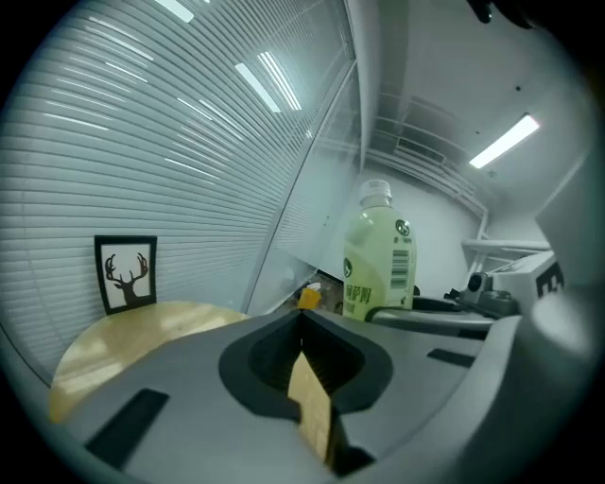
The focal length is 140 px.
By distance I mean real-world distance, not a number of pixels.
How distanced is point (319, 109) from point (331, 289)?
2.564 metres

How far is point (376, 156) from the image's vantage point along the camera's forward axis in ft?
7.928

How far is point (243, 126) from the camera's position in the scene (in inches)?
14.29

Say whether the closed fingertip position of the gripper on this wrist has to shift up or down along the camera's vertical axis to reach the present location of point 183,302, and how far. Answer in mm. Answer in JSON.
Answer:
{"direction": "down", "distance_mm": 138}

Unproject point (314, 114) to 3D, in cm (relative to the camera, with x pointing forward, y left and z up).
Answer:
(62.2, -6.5, 69.0)

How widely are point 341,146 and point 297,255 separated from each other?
1141 millimetres

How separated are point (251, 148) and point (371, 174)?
300.0cm

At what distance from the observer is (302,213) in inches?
41.04

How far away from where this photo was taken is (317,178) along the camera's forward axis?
1003 millimetres

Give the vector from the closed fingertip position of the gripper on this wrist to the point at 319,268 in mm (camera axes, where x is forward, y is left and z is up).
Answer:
(2922, -375, -545)

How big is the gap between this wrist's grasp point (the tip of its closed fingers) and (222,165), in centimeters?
47.1

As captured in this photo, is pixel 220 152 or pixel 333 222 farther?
pixel 333 222

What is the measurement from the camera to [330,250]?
2.932 meters

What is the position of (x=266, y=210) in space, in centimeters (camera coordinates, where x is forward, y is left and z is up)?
(68.6, 18.0, 15.5)

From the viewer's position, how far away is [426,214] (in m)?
2.356

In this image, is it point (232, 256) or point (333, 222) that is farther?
point (333, 222)

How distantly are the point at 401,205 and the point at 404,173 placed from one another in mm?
738

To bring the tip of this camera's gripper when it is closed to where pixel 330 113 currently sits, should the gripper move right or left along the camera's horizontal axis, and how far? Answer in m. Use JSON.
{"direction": "right", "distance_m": 0.172}

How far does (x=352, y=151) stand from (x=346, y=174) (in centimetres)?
30.4

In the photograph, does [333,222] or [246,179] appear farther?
[333,222]

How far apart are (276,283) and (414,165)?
3110mm

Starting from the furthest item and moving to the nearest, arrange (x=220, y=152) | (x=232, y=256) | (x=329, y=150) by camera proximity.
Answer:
(x=329, y=150), (x=232, y=256), (x=220, y=152)

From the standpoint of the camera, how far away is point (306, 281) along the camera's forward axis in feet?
7.996

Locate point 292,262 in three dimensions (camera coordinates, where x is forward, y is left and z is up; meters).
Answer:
(1.339, 0.092, -0.200)

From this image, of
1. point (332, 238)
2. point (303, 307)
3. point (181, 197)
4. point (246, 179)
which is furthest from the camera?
point (332, 238)

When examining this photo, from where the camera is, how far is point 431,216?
2323 mm

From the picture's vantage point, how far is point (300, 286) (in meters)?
2.201
